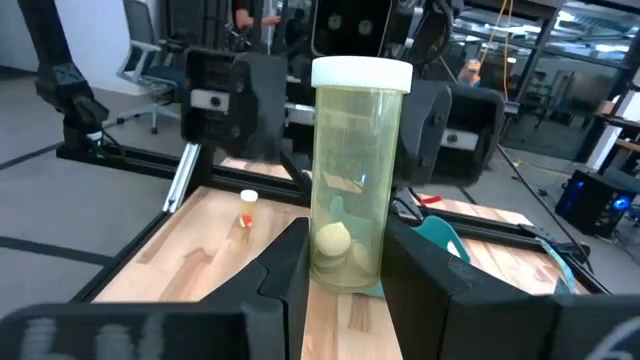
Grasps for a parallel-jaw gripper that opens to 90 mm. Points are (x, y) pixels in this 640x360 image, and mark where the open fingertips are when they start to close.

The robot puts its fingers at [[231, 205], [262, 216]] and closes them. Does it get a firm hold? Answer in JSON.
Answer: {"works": true}

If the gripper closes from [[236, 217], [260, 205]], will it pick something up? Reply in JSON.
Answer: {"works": true}

